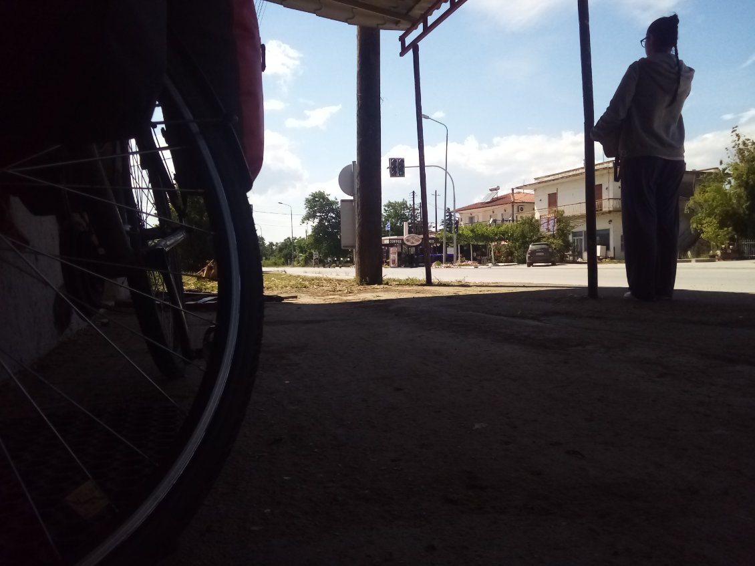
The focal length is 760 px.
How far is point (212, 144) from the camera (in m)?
2.042
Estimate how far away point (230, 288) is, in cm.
202.5
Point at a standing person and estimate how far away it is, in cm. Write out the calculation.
Pixel: (651, 159)
Opposite edges: (646, 299), (657, 19)
Size in pixels = √((657 − 646)² + (299 − 19)²) = 280 px
Real size ≈ 143.5 cm
Depth = focal length × real size / size in pixels = 760 × 143.5 / 280 = 389.5 cm
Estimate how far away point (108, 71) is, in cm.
190.4
